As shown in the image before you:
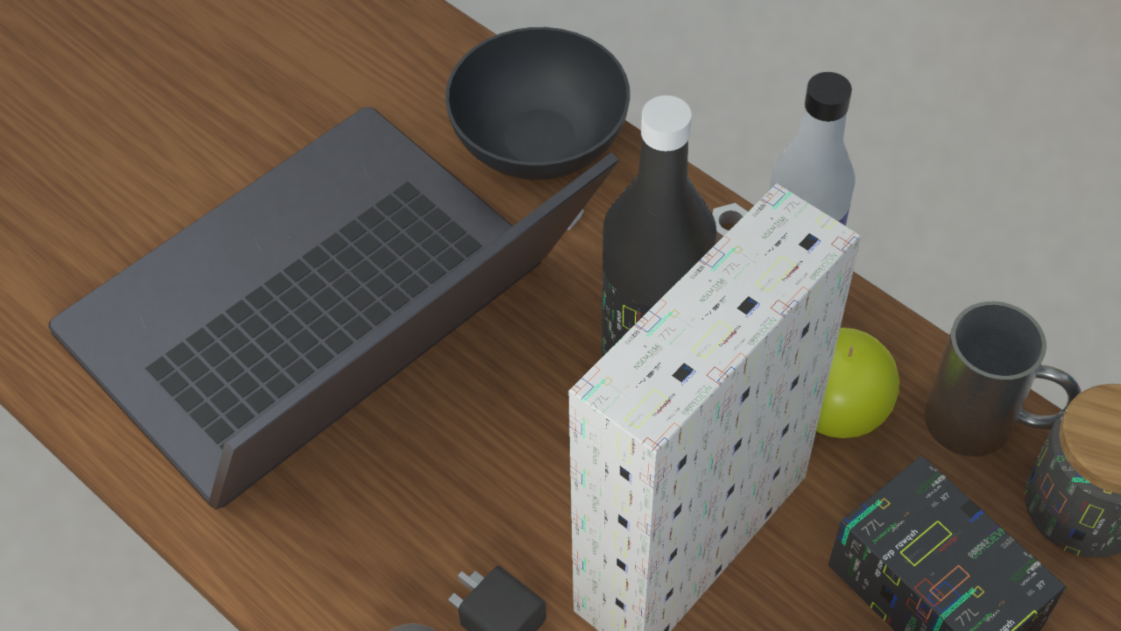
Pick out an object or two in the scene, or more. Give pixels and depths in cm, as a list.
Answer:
- box (704,415): 87.3 cm

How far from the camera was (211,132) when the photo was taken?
1.360 metres

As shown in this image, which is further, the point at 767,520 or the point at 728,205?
the point at 728,205

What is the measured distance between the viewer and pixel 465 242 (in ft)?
4.175

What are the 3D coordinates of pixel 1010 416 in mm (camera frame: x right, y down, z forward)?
(321, 72, 1130)

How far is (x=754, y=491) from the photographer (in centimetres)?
106.2

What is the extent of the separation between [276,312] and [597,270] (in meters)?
0.256

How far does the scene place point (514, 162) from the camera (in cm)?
126.2

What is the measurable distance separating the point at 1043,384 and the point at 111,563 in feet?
4.086

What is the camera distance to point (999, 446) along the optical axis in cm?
116.9

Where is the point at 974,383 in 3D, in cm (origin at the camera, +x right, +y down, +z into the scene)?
(28.6, 4.7, 109.6)

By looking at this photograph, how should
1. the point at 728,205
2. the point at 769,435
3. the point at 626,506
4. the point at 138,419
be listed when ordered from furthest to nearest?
the point at 728,205, the point at 138,419, the point at 769,435, the point at 626,506

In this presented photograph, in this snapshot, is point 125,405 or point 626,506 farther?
point 125,405

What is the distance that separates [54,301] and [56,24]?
312mm

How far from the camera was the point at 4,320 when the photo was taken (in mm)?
1253

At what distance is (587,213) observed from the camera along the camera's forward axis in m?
1.304

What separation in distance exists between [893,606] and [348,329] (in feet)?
1.504

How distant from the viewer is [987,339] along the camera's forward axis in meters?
1.152
